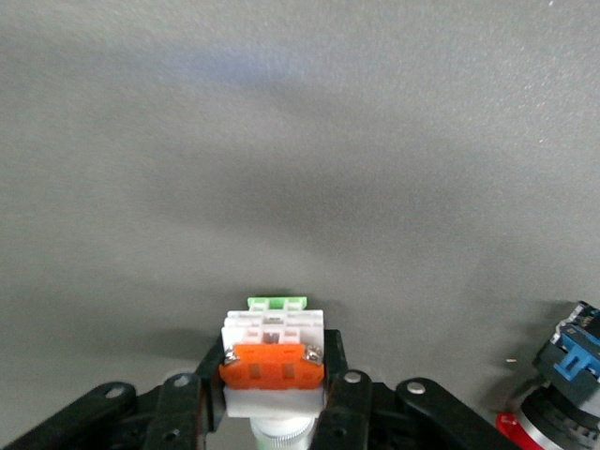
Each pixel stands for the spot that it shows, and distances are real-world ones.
point-to-point distance the spot at pixel column 184, row 415–the spot at pixel column 275, row 285 = 3 inches
Distance (the spot at pixel column 378, row 92, the spot at pixel column 106, row 160) = 4 inches
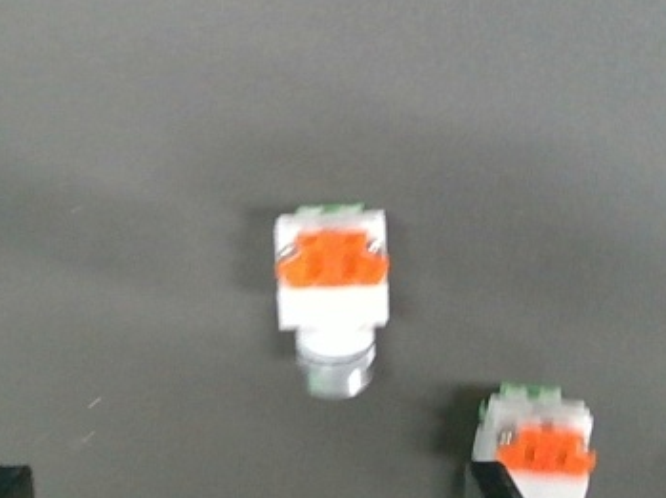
point-to-point distance the spot at pixel column 304, row 96–the spot at pixel column 520, row 233 = 4 inches
Distance (the spot at pixel column 58, row 222, the spot at pixel column 357, row 426) = 6 inches
